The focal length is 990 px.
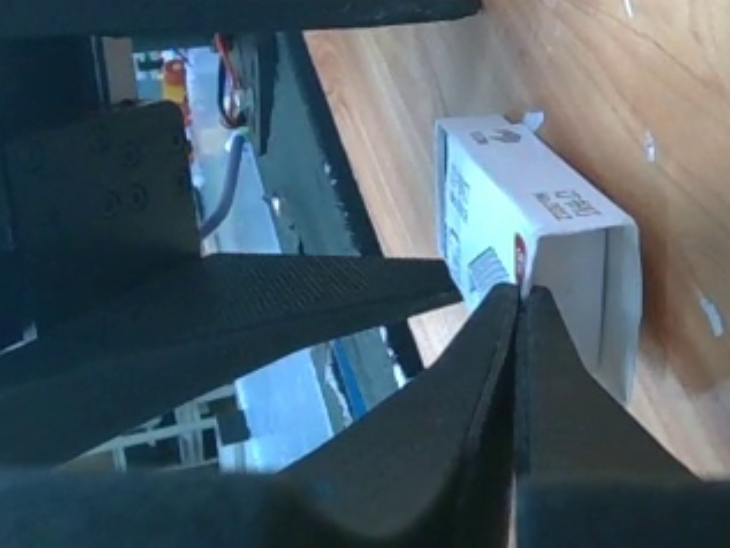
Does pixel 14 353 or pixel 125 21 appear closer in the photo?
pixel 125 21

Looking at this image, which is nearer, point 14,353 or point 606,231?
point 606,231

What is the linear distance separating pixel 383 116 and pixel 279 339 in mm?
105

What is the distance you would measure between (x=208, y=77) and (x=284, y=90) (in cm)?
14.8

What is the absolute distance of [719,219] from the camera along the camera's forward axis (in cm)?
12.5

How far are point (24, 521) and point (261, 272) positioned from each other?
0.635 feet

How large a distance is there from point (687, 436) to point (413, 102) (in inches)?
5.31

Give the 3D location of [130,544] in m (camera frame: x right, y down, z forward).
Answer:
(-0.007, 0.009, 0.036)

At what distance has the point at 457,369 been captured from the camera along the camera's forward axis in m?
0.109

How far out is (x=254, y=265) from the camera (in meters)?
0.235

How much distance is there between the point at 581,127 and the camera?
0.162 metres

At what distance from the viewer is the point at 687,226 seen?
0.439 ft

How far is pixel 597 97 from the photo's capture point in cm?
15.4

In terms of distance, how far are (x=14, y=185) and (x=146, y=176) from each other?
35 millimetres

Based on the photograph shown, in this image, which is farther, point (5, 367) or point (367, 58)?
point (367, 58)

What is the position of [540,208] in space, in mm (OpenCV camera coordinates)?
(27, -10, 147)

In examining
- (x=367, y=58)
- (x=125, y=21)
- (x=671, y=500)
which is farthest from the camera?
(x=367, y=58)

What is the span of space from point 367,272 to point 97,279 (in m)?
0.056

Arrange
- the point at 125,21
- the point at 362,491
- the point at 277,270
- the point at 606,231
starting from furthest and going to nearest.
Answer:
the point at 277,270 > the point at 125,21 > the point at 606,231 > the point at 362,491

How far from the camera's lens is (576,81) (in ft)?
0.524

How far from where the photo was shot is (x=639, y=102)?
0.463 ft

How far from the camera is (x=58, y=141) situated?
8.40 inches

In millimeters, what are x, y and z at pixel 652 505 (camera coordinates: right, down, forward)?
(10, 8, 33)
